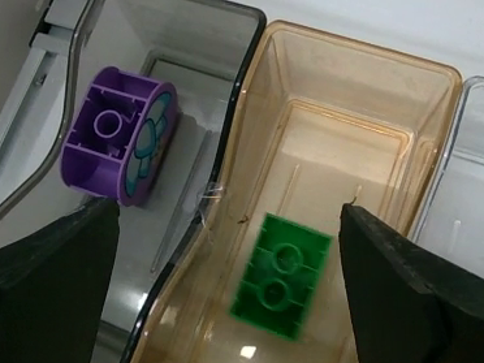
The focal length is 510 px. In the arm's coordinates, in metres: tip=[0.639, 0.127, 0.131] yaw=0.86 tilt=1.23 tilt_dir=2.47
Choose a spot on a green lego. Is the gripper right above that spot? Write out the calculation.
Green lego: at (290, 251)
Spot straight below the gripper: (253, 259)
Error right in the image ≈ 0.017 m
Error up in the image ≈ 0.004 m
Image right, in the arm's axes = (cos(yaw), sin(yaw)) = (cos(0.86), sin(0.86)) = (0.652, 0.758)
Image up, in the arm's axes = (-sin(yaw), cos(yaw)) = (-0.758, 0.652)
Move = error right × image right + error up × image up = 0.017 × (0.652, 0.758) + 0.004 × (-0.758, 0.652) = (0.008, 0.015) m
New position = tip + move = (0.639, 0.127) + (0.008, 0.015) = (0.647, 0.142) m
Length of the move = √(0.008² + 0.015²) = 0.017 m
Lined up (within 0.02 m)? 0.017 < 0.02, so yes
